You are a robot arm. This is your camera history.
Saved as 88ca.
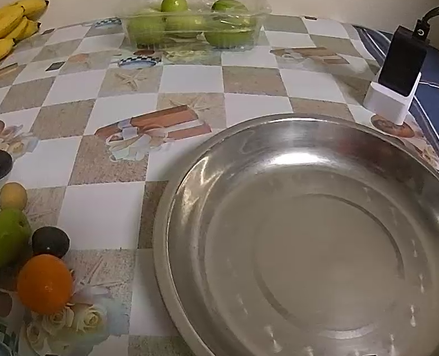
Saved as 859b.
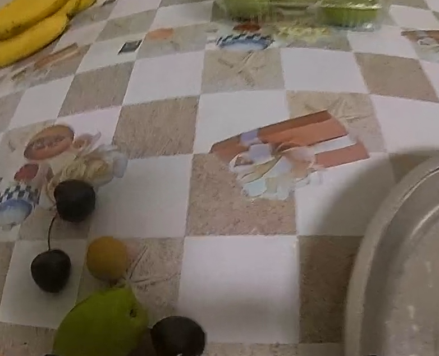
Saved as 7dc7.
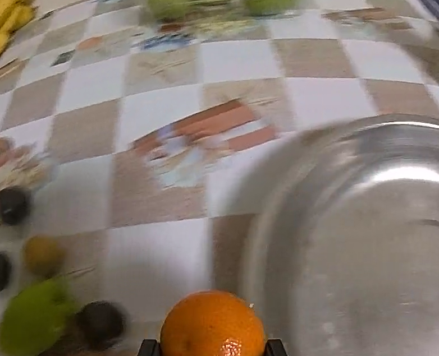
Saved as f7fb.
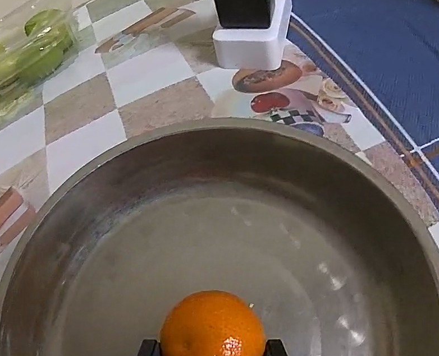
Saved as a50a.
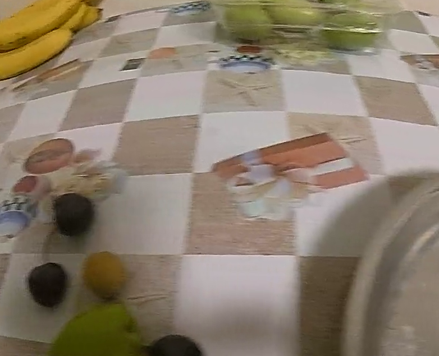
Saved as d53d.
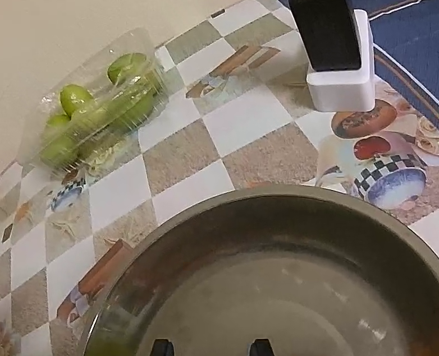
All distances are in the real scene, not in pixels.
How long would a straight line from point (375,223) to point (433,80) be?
16.0 centimetres
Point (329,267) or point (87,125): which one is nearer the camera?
point (329,267)
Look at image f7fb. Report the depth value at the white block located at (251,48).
24.3 centimetres
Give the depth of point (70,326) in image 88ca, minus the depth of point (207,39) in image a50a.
-17.4 centimetres
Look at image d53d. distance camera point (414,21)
28.3 centimetres
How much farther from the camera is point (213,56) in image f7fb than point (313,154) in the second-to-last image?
4.0 centimetres
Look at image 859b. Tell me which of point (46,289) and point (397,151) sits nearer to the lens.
point (46,289)
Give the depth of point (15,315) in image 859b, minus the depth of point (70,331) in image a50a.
4.3 centimetres
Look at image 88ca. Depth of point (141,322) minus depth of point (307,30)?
-29.5 centimetres
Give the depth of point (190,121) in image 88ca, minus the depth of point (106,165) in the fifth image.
6.5 centimetres
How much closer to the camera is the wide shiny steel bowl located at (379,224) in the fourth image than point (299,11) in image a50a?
14.5 centimetres
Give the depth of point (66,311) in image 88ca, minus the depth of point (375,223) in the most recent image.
3.0 centimetres
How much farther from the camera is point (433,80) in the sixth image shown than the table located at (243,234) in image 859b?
3.9 centimetres
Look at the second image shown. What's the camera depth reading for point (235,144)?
23.4 centimetres
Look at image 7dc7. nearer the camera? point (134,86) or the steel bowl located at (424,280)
the steel bowl located at (424,280)
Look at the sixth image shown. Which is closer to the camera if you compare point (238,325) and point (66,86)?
point (238,325)
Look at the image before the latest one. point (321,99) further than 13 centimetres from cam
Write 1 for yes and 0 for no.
1
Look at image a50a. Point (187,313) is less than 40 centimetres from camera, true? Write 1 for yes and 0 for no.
1
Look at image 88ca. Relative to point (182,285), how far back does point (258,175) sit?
8.4 centimetres
